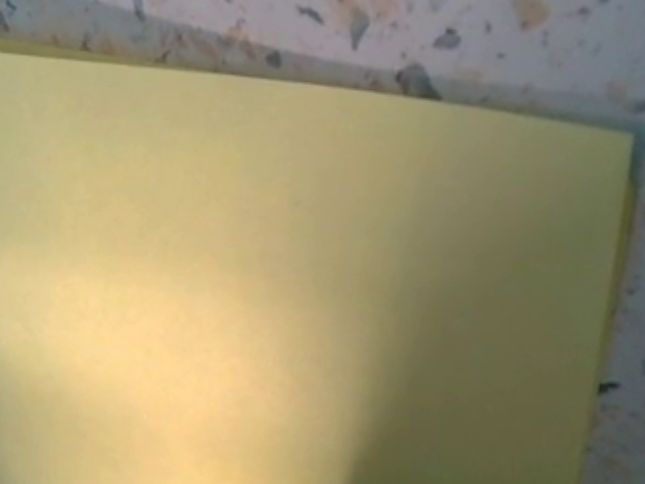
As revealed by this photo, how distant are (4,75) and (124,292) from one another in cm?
3.1

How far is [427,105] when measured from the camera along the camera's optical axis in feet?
0.227

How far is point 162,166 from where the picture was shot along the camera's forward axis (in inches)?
3.49

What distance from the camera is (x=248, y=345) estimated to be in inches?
3.49

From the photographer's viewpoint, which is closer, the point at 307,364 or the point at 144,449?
the point at 307,364

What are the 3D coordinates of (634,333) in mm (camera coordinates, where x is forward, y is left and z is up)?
(64, -27, -8)

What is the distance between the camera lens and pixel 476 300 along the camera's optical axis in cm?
7.1

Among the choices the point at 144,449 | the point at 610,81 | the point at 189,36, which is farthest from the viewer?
the point at 144,449

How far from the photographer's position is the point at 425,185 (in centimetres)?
7.1

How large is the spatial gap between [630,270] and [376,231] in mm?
24

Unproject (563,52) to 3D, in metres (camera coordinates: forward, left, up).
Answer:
(0.062, -0.019, 0.015)

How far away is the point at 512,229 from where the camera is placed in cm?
6.7

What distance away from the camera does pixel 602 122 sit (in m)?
0.061

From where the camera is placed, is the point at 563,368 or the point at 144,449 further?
the point at 144,449

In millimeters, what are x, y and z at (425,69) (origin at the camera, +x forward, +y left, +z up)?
(69, -9, 15)

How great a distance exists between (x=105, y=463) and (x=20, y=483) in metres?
0.027

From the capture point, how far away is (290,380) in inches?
3.41

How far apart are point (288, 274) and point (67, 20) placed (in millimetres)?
42

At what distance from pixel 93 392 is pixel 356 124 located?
0.197ft

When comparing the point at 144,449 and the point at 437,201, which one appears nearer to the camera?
the point at 437,201

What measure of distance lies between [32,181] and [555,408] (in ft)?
0.236

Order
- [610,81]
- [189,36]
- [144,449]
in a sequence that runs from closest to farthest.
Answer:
[610,81] < [189,36] < [144,449]

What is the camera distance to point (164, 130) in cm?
8.7
